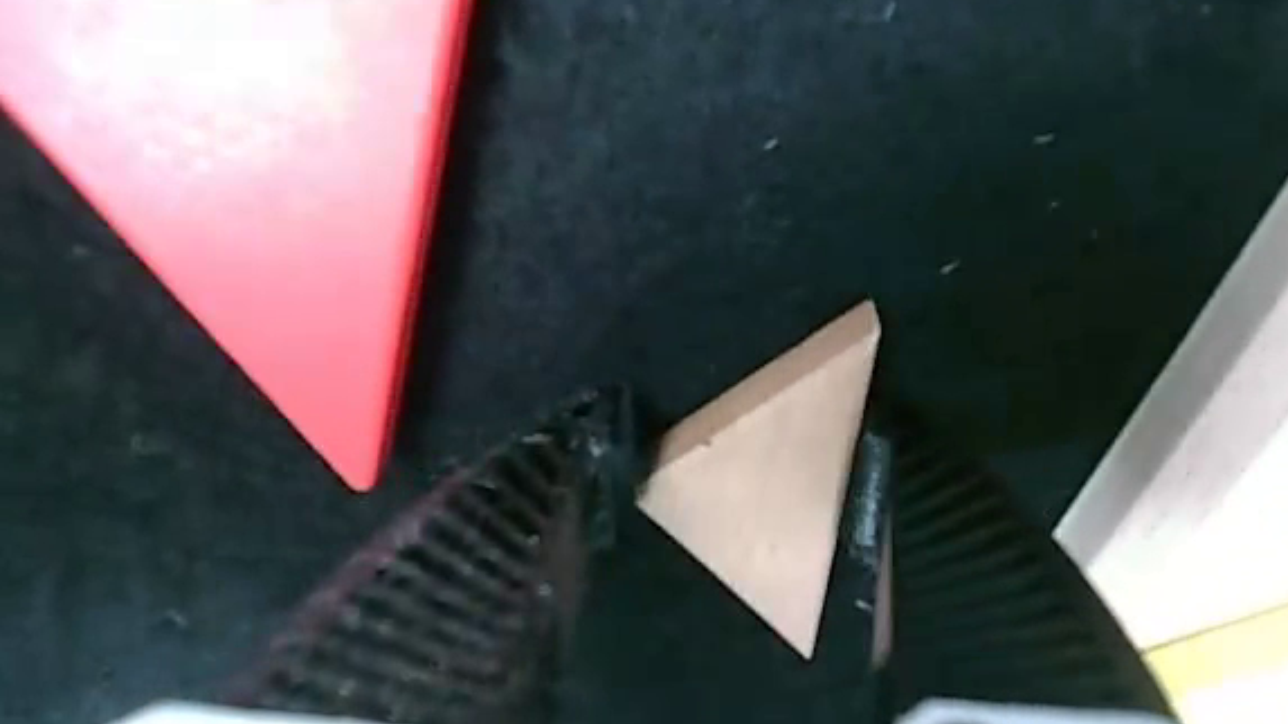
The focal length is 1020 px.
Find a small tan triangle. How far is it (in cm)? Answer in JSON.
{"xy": [765, 484], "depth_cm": 11.9}
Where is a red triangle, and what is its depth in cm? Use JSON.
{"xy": [223, 43], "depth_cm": 9.3}
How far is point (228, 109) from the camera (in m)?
0.096
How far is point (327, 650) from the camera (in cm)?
8.6
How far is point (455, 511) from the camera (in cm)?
10.2
